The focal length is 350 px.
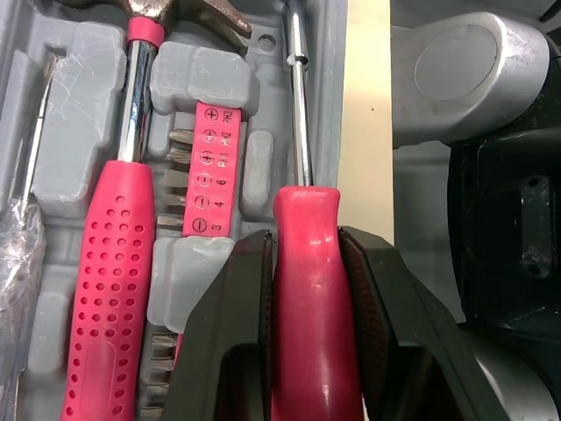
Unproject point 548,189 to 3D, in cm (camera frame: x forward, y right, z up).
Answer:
(19.1, 15.1, 1.1)

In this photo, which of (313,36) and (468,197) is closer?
(313,36)

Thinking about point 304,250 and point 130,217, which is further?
point 130,217

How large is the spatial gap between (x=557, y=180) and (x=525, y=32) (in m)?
0.102

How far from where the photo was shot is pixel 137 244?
11.5 centimetres

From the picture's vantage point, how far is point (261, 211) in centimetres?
12.4

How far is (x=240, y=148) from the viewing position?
129mm

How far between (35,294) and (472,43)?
27.2 centimetres

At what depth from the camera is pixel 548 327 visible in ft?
0.667

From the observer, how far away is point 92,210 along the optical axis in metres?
0.113

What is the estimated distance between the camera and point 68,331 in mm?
114

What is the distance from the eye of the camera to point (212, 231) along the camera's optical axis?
0.118 meters

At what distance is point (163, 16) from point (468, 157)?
0.233 meters

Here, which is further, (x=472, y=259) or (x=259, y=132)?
(x=472, y=259)

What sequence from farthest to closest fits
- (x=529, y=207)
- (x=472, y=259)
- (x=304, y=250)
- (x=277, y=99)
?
(x=472, y=259) → (x=529, y=207) → (x=277, y=99) → (x=304, y=250)

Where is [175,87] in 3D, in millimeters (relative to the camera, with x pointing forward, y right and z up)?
(122, -37, 43)

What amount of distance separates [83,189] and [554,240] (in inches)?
9.14

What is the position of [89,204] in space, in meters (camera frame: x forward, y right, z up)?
(0.116, -0.064, 0.002)

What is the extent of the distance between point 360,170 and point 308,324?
0.087 metres

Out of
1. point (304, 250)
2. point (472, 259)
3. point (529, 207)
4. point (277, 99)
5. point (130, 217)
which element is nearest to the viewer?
point (304, 250)

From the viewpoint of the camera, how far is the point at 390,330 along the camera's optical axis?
0.198 ft

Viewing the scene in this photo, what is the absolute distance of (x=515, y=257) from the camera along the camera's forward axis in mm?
203
